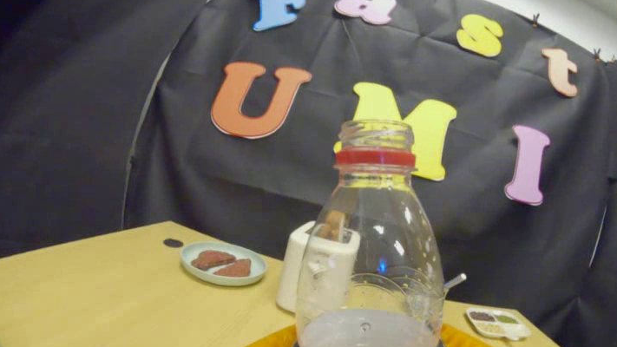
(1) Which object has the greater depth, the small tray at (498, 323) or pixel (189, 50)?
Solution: pixel (189, 50)
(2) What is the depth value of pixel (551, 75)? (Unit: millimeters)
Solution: 765 mm
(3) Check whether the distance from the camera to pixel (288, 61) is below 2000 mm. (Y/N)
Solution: Y
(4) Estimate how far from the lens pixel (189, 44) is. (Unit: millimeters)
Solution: 973 mm
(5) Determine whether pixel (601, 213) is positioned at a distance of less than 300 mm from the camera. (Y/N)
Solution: N
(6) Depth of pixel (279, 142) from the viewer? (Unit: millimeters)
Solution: 882 mm
